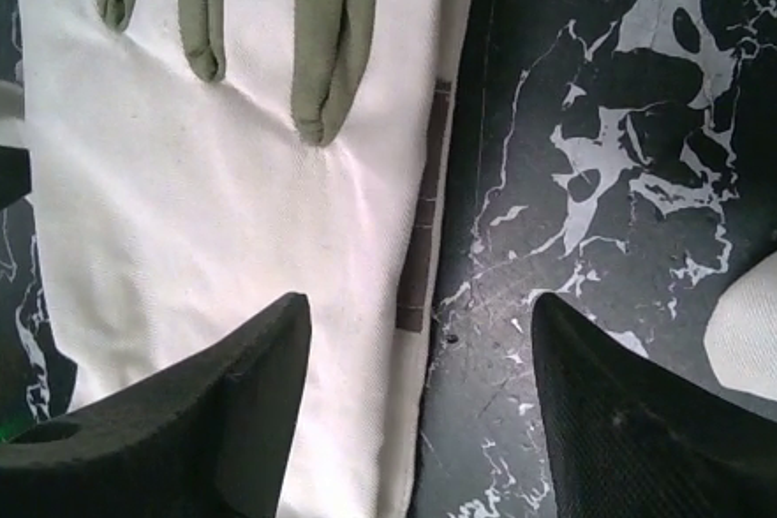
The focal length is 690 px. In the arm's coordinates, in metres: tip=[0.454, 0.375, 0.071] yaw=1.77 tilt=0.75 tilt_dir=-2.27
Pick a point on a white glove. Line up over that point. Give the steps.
White glove: at (187, 203)
Going straight down, the gripper lands at: (508, 245)
Offset right in the image ≈ -0.084 m
Offset up in the image ≈ 0.007 m
Image right, in the arm's axes = (cos(yaw), sin(yaw)) = (cos(1.77), sin(1.77)) = (-0.198, 0.980)
Image up, in the arm's axes = (-sin(yaw), cos(yaw)) = (-0.980, -0.198)
Move = offset right × image right + offset up × image up = -0.084 × (-0.198, 0.980) + 0.007 × (-0.980, -0.198) = (0.010, -0.084) m
Goal = tip + move = (0.454, 0.375) + (0.010, -0.084) = (0.464, 0.291) m
Length of the move = √(0.010² + (-0.084)²) = 0.085 m
Lined up before moving (within 0.02 m)? 0.085 ≥ 0.02, so no
